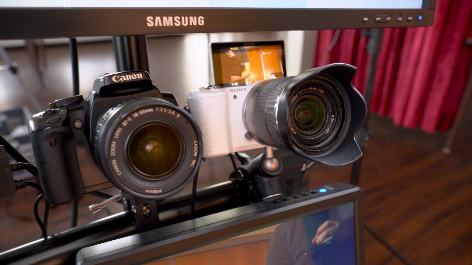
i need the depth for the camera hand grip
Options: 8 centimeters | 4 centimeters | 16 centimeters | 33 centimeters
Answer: 33 centimeters
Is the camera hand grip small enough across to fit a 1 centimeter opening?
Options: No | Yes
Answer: No
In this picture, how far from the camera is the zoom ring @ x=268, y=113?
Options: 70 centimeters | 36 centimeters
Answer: 36 centimeters
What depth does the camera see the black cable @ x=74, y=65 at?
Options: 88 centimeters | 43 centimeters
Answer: 43 centimeters
